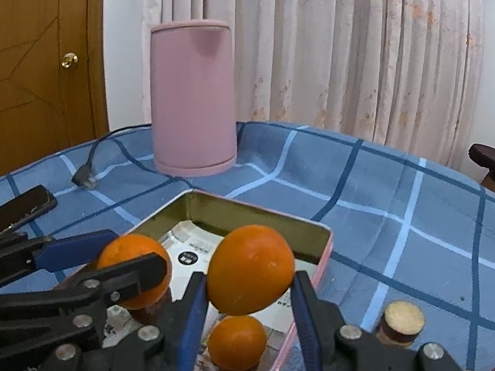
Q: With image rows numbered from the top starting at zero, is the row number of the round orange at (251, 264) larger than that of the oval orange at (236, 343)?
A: no
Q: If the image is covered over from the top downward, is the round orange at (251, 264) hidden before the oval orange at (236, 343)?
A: yes
